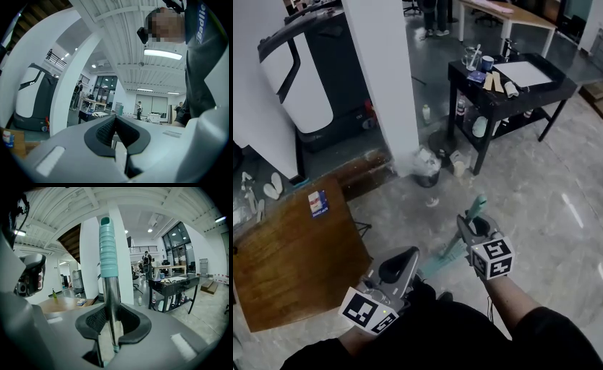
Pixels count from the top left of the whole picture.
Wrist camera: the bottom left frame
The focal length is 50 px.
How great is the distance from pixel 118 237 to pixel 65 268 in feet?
16.917

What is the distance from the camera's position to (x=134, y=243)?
5973 mm

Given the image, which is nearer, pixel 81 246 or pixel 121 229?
pixel 121 229

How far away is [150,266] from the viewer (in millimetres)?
2397

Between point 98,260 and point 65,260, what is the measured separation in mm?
2977

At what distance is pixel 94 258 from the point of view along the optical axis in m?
1.600

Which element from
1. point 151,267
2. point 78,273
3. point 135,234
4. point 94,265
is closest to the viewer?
point 94,265

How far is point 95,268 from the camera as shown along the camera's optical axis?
63.46 inches

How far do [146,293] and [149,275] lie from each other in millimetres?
1425

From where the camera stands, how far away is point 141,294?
1.476m

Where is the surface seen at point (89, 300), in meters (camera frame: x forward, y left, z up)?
(0.633, 0.332, -0.321)

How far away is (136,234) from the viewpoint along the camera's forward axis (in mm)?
5119

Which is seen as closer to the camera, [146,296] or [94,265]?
[146,296]

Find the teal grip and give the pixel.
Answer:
(107, 248)

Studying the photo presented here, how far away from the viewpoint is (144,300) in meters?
1.149

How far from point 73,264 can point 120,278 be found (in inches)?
148.74

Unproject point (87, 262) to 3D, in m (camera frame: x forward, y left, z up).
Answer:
(1.249, 0.681, 0.347)

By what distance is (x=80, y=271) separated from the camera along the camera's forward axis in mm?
2221
